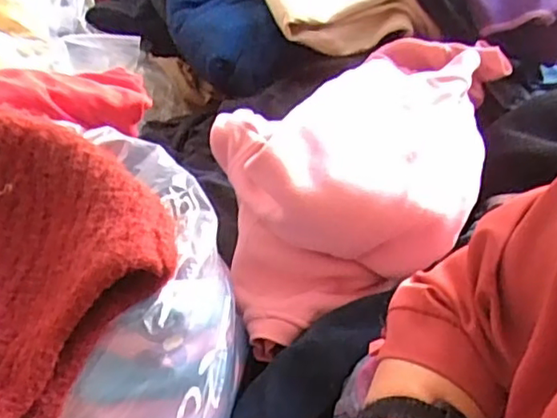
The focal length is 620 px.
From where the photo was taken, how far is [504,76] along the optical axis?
27.74 inches

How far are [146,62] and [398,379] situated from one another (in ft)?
2.059

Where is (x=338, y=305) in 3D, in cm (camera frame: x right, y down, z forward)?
(5.5, 8.8, 56.7)

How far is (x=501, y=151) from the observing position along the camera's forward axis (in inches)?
24.80

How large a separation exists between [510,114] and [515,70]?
0.202 ft

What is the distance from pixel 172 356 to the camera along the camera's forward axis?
43.2 cm

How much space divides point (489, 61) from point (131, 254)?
48.1 centimetres

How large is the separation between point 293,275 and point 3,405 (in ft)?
0.963

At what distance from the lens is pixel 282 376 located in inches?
20.91

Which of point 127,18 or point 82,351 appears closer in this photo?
point 82,351

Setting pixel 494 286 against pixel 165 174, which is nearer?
pixel 494 286

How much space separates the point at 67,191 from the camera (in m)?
0.423

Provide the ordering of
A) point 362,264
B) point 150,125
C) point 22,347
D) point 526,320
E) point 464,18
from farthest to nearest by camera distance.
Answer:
point 150,125 > point 464,18 > point 362,264 > point 22,347 > point 526,320

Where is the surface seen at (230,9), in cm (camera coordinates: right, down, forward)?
(-6.0, -24.6, 76.4)

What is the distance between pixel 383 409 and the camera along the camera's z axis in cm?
33.7

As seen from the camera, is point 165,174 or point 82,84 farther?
point 82,84

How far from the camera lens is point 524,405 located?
308 mm

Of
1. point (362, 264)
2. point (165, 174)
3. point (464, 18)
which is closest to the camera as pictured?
point (165, 174)

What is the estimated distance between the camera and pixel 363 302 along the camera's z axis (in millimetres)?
557

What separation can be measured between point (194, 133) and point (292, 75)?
148 mm

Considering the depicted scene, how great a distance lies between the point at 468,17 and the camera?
68.4 centimetres

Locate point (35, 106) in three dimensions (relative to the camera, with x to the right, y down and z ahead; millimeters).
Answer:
(-215, -91, 549)

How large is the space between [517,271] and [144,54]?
0.650 m
